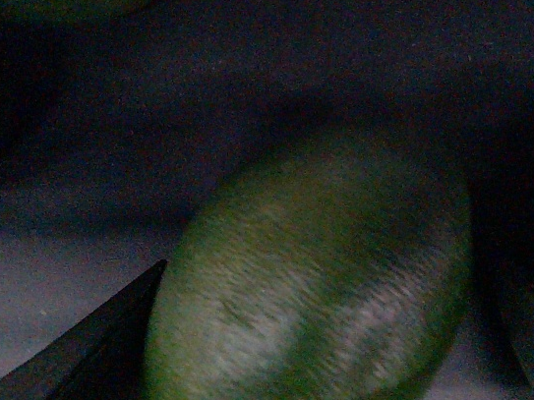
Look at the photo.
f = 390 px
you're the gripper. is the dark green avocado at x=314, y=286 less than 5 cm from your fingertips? Yes
